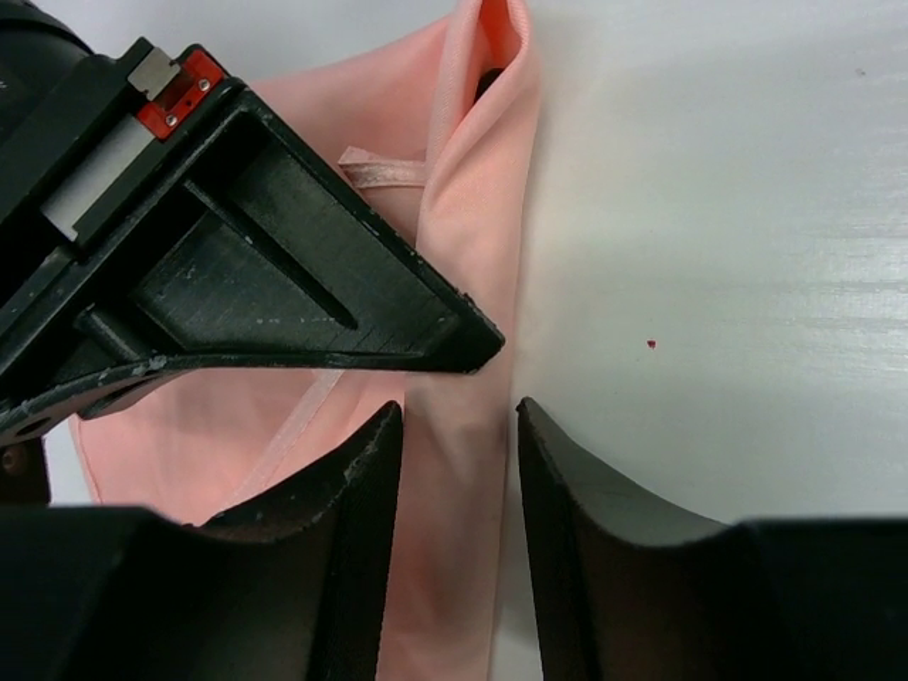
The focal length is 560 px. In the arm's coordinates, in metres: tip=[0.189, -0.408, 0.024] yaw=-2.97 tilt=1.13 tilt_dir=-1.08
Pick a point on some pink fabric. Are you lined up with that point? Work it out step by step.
Pink fabric: pixel (440, 162)
Where the gripper would land if it went straight down: (457, 412)
Offset right in the picture ≈ 0.004 m
Offset up in the picture ≈ 0.065 m
Picture right, in the arm's axes = (cos(yaw), sin(yaw)) = (cos(-2.97), sin(-2.97)) = (-0.985, -0.171)
Picture up, in the arm's axes = (-sin(yaw), cos(yaw)) = (0.171, -0.985)
Move = offset right × picture right + offset up × picture up = 0.004 × (-0.985, -0.171) + 0.065 × (0.171, -0.985) = (0.007, -0.065) m
Goal = tip + move = (0.189, -0.408) + (0.007, -0.065) = (0.196, -0.473) m
Length of the move = √(0.007² + (-0.065)²) = 0.065 m
Lined up (within 0.02 m)? 0.065 ≥ 0.02, so no
